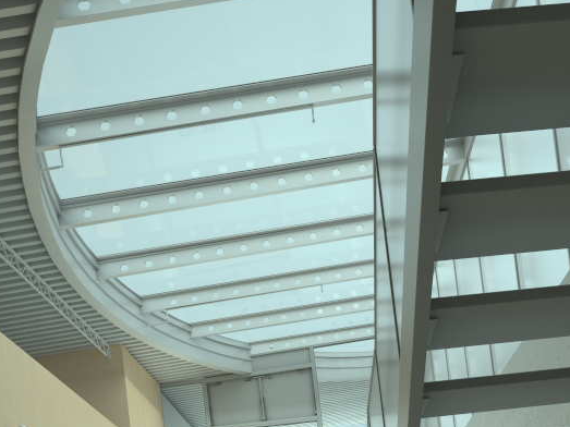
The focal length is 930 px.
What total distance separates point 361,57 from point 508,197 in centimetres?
661

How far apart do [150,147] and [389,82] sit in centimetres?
695

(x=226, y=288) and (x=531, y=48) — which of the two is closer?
(x=531, y=48)

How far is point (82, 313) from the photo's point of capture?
12.9 m

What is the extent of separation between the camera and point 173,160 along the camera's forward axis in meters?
10.4

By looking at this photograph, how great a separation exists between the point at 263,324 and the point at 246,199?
448 centimetres

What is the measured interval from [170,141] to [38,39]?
2.81m

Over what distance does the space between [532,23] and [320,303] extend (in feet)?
44.3

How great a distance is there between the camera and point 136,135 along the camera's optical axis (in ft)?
30.6

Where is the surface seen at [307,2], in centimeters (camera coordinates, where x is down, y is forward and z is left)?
(-154, 841, -21)

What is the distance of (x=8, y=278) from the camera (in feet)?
37.0

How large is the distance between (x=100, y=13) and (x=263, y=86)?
79.2 inches

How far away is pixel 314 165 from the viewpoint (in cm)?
1102

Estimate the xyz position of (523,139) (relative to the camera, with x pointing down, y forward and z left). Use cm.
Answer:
(-60, 825, -197)

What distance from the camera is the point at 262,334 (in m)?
16.9

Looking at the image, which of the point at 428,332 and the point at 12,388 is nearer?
the point at 428,332

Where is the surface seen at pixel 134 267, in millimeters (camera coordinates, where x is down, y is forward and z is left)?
(684, 12519, 1895)

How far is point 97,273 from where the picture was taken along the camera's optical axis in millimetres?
12507

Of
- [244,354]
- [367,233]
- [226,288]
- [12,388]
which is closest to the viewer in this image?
[12,388]

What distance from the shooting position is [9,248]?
10511 millimetres

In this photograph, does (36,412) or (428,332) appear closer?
(428,332)

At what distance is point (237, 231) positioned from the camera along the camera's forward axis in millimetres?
12428

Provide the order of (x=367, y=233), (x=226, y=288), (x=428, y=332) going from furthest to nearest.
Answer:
1. (x=226, y=288)
2. (x=367, y=233)
3. (x=428, y=332)
